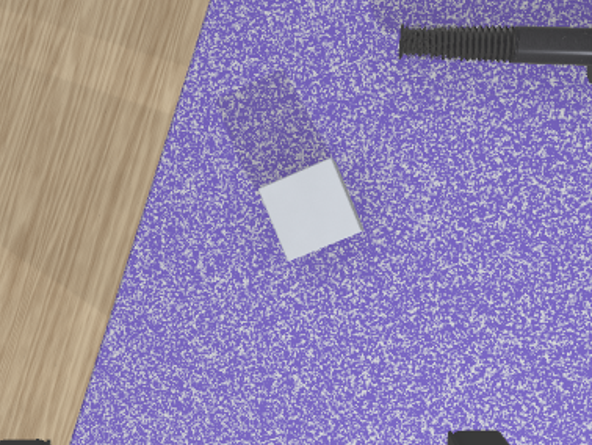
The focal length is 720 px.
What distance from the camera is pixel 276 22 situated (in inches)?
16.82

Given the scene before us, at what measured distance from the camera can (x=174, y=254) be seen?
43.7cm

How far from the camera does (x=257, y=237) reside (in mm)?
431

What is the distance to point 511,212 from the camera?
16.29 inches

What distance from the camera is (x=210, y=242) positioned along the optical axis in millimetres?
435

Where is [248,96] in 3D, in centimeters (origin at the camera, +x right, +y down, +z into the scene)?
(-2.9, -7.5, 43.0)

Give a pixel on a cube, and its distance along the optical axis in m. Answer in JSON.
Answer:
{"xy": [310, 209], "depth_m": 0.384}

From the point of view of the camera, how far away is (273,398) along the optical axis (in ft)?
1.417

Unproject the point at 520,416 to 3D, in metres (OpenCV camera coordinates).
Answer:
(0.127, 0.110, 0.415)

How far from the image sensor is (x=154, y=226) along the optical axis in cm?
43.9

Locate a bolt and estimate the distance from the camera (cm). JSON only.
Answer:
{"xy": [566, 46], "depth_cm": 38.1}

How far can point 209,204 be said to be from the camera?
0.434 metres
